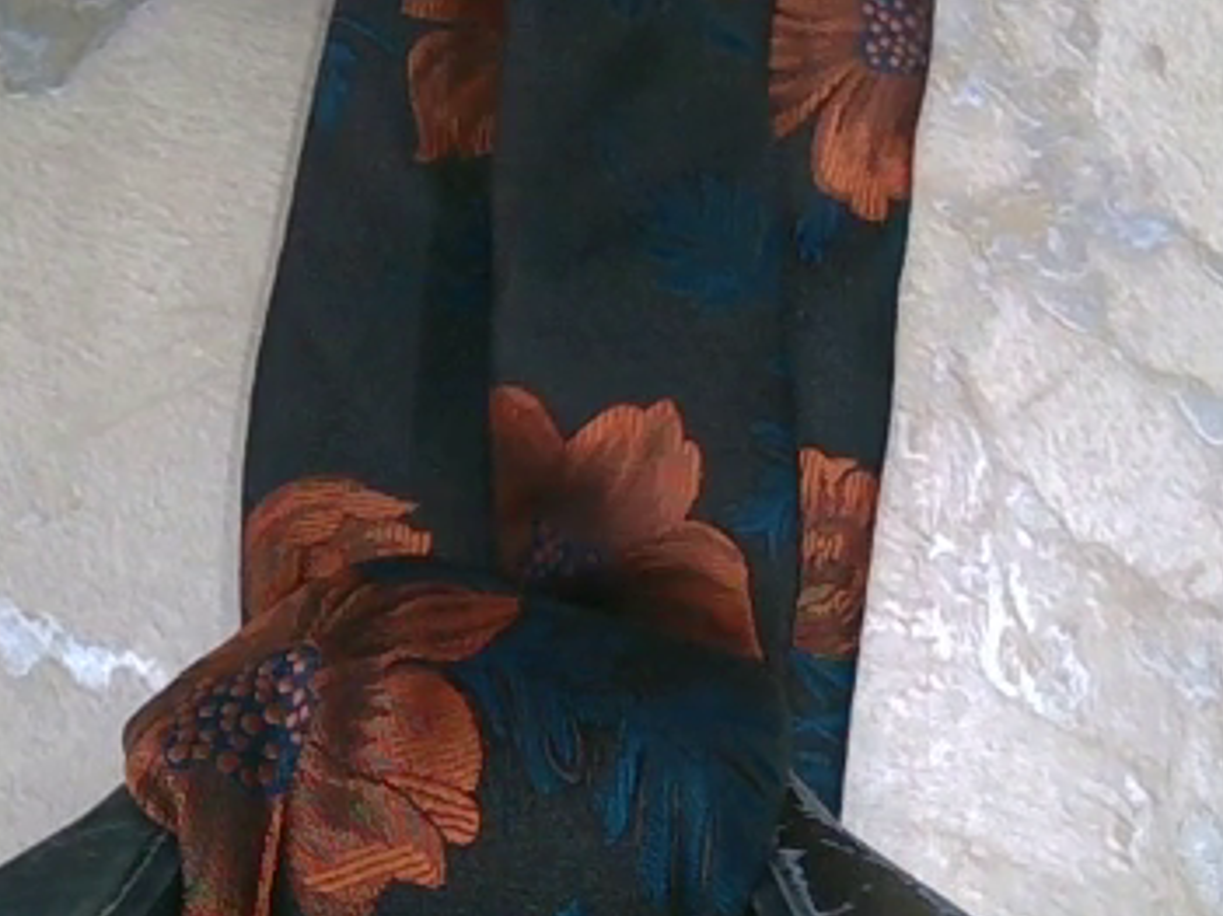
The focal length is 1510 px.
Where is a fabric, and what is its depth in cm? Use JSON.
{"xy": [487, 742], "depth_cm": 11.1}
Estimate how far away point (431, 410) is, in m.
0.164
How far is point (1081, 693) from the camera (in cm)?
17.0
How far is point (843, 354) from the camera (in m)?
0.173
